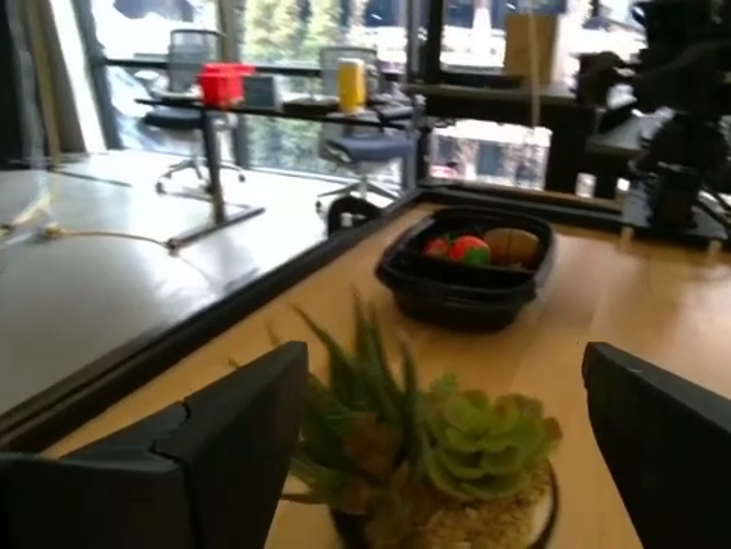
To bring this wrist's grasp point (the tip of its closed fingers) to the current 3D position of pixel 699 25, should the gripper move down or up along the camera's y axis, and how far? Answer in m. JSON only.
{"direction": "up", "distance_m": 0.267}

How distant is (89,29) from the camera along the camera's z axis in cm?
412.8

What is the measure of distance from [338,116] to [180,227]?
1.356 m

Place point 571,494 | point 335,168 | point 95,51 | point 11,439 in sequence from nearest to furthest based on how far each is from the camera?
point 571,494
point 11,439
point 335,168
point 95,51

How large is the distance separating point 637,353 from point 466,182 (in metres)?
0.487

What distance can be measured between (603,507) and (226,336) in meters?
0.314

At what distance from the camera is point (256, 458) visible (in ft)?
0.255

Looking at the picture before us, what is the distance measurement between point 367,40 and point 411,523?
345.3 cm

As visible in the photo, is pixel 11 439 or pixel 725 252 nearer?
pixel 11 439

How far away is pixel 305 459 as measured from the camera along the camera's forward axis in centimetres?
18.9

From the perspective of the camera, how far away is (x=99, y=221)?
9.962 feet

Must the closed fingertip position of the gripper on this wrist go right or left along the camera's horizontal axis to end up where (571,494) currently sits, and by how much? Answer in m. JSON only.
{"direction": "right", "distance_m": 0.100}

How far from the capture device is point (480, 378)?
1.230 ft

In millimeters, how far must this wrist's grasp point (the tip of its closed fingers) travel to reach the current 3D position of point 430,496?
112

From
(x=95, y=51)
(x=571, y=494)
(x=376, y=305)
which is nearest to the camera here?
(x=571, y=494)

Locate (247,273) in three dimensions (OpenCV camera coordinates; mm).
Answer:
(-554, -3, 2390)

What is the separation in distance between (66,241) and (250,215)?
0.986m

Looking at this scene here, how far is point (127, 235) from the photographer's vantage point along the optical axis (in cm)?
283.5

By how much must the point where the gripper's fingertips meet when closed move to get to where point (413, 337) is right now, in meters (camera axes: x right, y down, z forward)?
(0.024, 0.035, 0.323)

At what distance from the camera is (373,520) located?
0.601ft

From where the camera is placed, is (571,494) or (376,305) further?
(376,305)

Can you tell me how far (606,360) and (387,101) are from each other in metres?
2.412

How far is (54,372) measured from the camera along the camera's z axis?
5.545 feet

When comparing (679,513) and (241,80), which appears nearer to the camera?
(679,513)

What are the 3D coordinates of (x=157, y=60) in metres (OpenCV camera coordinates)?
(-1.621, -1.678, 3.991)

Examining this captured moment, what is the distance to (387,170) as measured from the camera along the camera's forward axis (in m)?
3.318

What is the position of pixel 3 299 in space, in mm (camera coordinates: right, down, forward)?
(-1505, 106, 2162)
